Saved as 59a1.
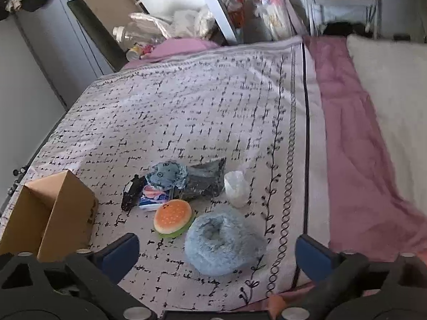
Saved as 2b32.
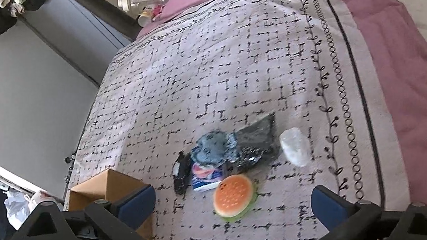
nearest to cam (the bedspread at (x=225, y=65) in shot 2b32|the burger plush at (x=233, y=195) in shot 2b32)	The burger plush.
